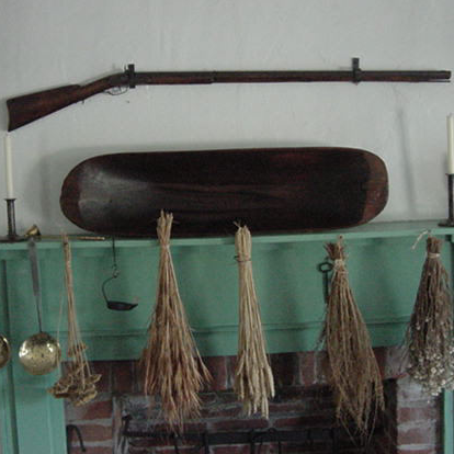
Input: Compute the norm of the vector from the wooden dough bowl located at 225,191 to the dried herb bundle located at 171,345.
Output: 0.47 metres
Input: Please tell me the depth of the wooden dough bowl as seen from the camera.
Output: 2.03 metres
Input: Which would measure longer end to end, the brass ladle located at 41,341 or the wooden dough bowl?
Output: the wooden dough bowl
